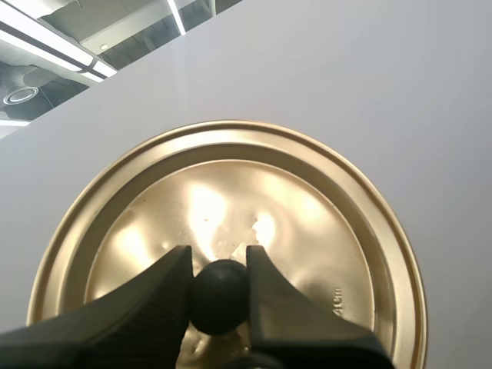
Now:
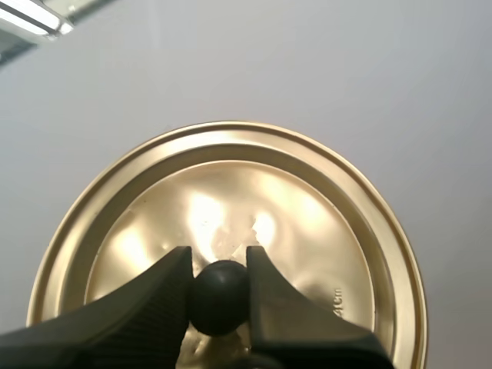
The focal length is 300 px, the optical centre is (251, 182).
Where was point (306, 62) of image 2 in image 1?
[327, 104]
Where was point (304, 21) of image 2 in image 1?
[324, 66]
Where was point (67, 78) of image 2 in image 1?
[105, 118]
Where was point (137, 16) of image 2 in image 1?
[170, 62]
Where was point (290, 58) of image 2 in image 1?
[312, 100]
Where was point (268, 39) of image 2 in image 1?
[291, 82]
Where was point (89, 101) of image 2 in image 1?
[124, 139]
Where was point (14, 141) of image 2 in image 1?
[55, 176]
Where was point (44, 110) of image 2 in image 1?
[83, 147]
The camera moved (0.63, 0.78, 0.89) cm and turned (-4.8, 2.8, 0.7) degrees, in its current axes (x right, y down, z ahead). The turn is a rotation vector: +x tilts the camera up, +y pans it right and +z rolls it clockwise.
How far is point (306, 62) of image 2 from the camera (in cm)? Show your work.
In image 1: (327, 104)
Lens distortion: small
Corrected for the turn = (327, 104) rotated by (4.8, -2.8, -0.7) degrees = (312, 77)
Disparity in y = 77 - 62 = 15 px
Pixels from centre = 77 - 182 = -105 px
Depth = (focal length * move down - pixels from centre * move ahead) / disparity = (300 * 0.78 - (-105) * 0.89) / 15 = (234 - (-93.45)) / 15 = 327.45 / 15 = 21.8 cm
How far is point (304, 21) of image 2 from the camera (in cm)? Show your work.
In image 1: (324, 66)
Lens distortion: small
Corrected for the turn = (324, 66) rotated by (4.8, -2.8, -0.7) degrees = (309, 37)
Disparity in y = 37 - 21 = 16 px
Pixels from centre = 37 - 182 = -145 px
Depth = (focal length * move down - pixels from centre * move ahead) / disparity = (300 * 0.78 - (-145) * 0.89) / 16 = (234 - (-129.05)) / 16 = 363.05 / 16 = 22.7 cm
